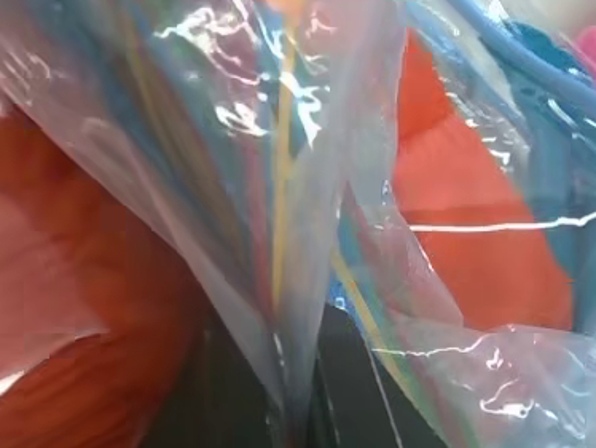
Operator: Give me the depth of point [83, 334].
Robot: 8.5 centimetres
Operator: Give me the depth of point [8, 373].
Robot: 8.0 centimetres
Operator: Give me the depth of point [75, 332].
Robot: 8.5 centimetres
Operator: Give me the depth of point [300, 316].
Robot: 7.6 centimetres
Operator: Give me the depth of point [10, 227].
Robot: 8.6 centimetres
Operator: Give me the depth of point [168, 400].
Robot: 6.5 centimetres
